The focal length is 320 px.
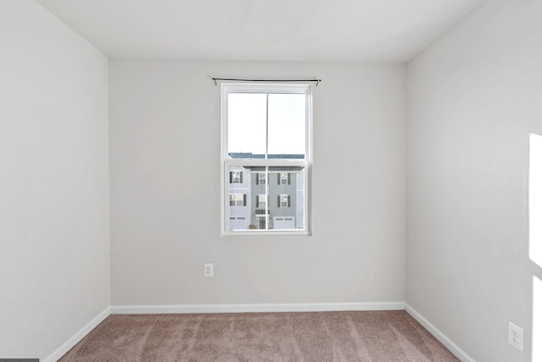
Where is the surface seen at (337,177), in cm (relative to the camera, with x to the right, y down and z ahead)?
(67, -4, 324)

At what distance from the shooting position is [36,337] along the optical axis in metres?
2.13

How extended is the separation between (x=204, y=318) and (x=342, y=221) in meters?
1.61

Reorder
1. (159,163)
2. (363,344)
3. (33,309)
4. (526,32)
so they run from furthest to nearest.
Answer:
(159,163) → (363,344) → (33,309) → (526,32)

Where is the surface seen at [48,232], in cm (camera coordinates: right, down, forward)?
(-152, 35, 223)

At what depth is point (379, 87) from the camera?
10.6 ft

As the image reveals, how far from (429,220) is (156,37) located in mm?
2753

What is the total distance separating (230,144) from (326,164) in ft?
3.25

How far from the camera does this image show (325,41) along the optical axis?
2.70 metres

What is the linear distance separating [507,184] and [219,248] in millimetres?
2371

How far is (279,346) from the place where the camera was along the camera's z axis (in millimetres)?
2529

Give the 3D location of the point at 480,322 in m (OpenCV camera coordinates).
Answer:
(1.39, 0.94, 2.15)

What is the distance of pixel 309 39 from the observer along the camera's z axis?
2667 millimetres

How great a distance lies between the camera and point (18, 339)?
6.44 feet

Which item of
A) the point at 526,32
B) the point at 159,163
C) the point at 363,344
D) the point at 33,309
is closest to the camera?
the point at 526,32

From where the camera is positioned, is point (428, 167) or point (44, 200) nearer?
point (44, 200)

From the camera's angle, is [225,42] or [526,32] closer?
[526,32]

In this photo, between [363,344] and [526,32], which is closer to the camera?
[526,32]

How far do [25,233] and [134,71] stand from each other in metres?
1.78

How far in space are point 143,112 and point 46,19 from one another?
1055 mm

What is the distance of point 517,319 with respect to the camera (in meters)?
1.85

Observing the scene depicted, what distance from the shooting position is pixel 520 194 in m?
1.82

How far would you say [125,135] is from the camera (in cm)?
313
